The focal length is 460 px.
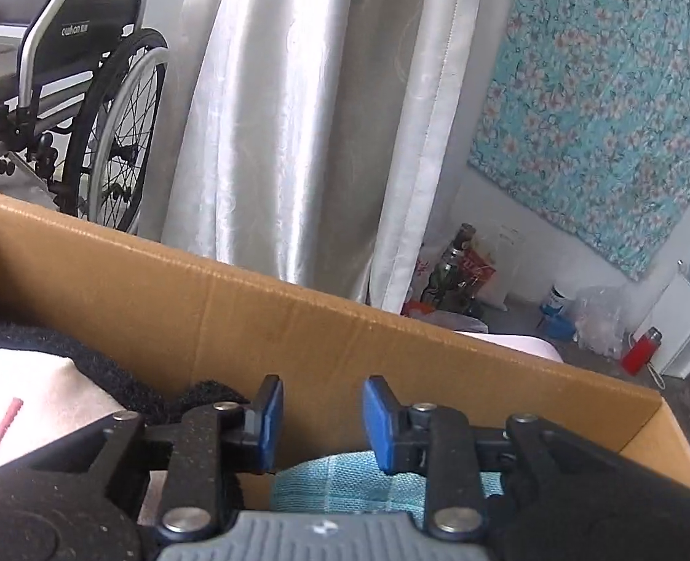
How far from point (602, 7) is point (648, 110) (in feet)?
1.27

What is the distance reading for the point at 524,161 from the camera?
4.568ft

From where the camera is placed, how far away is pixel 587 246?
1544 millimetres

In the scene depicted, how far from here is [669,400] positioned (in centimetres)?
142.8

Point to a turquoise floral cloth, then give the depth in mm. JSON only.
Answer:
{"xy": [608, 92], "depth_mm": 1212}

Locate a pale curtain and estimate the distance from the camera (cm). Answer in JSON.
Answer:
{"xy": [319, 61], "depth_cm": 58.5}

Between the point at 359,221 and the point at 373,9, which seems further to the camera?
the point at 359,221

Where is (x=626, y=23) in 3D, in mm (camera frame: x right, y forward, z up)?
(892, 1065, 793)

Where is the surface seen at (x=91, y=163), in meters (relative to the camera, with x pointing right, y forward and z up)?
(-0.427, 0.675, 0.197)

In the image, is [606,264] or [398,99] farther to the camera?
[606,264]

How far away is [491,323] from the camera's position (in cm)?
151.2

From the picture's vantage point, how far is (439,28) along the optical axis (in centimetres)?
59.1

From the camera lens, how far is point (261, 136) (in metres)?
0.68

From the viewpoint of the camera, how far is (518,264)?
1616 millimetres

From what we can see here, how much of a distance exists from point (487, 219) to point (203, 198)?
106.3 centimetres

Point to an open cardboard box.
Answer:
(259, 300)

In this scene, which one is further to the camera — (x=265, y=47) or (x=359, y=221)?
(x=359, y=221)

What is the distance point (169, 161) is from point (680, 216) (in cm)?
176.3

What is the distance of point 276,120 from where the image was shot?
0.66 m

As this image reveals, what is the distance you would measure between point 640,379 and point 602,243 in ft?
1.79

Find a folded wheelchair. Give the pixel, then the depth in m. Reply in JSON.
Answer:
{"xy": [61, 61], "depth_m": 0.535}
